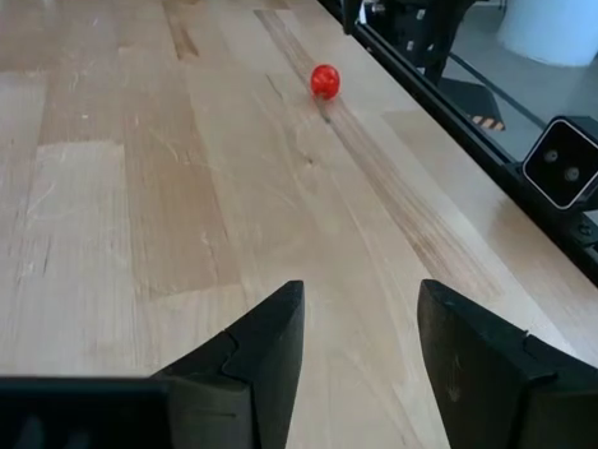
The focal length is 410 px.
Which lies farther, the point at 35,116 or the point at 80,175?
the point at 35,116

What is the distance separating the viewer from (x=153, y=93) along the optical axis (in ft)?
1.02

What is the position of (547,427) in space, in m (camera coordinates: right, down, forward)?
(0.033, 0.027, 0.052)

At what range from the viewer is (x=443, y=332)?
0.279 ft

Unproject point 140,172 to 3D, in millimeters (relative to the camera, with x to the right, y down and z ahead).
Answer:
(-92, -30, 247)

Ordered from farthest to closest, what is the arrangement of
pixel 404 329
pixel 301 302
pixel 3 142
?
pixel 3 142, pixel 404 329, pixel 301 302

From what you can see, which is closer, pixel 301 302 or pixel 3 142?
pixel 301 302

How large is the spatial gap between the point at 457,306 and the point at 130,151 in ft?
0.76

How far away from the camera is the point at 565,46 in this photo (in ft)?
8.20

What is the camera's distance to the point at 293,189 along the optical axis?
250 mm

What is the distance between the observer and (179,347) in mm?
170

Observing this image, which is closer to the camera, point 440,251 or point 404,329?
point 404,329

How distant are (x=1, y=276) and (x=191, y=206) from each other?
89 mm

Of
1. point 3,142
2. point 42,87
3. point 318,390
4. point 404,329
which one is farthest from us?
point 42,87

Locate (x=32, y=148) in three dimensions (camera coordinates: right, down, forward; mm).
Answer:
(-156, -45, 252)

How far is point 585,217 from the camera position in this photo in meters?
0.25

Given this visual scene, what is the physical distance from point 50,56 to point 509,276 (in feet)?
1.21

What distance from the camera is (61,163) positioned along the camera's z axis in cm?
24.5

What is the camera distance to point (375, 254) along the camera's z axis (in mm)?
218

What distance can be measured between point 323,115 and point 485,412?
27.5 centimetres

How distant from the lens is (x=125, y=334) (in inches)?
6.78

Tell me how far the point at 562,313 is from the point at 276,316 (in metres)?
0.19

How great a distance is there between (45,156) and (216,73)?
15.3 centimetres
